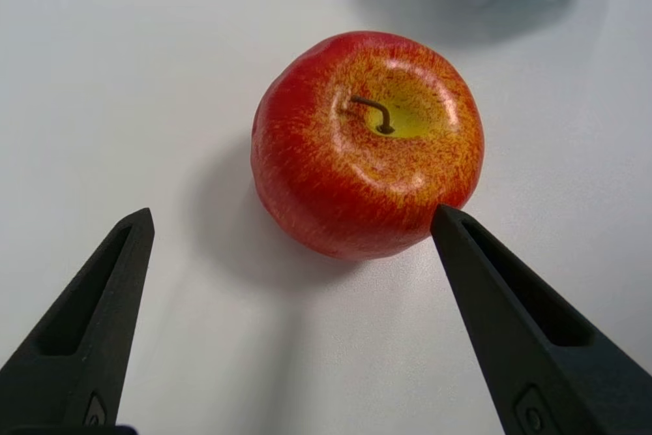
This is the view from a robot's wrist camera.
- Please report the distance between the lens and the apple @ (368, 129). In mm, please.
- 132 millimeters
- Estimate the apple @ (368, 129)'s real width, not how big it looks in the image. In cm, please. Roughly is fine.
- 8 centimeters
